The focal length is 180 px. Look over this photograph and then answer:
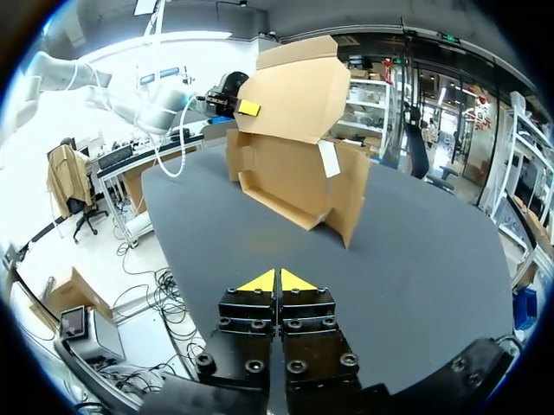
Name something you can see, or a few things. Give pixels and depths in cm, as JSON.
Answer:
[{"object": "box", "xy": [293, 164], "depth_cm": 31.4}]

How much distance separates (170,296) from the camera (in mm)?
857

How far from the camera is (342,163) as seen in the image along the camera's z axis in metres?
0.241

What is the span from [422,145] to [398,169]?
99.6 centimetres

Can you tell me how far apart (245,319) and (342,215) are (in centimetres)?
22.9

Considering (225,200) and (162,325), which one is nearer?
(225,200)

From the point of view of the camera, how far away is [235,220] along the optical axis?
31.8 cm

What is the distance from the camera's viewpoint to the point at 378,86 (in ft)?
6.243

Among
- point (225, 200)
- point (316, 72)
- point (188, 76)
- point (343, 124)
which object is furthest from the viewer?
point (343, 124)

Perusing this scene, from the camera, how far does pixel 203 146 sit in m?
1.396

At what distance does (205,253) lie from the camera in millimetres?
246

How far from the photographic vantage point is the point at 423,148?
119.5 cm

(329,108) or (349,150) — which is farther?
(349,150)

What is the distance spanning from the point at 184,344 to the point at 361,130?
3366mm

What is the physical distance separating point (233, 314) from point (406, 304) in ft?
0.682

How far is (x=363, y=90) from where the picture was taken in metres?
2.145

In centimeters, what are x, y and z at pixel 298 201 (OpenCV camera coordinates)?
(3.6, -1.3, 34.2)

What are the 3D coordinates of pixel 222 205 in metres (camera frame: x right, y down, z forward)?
(-0.116, -0.005, 0.360)
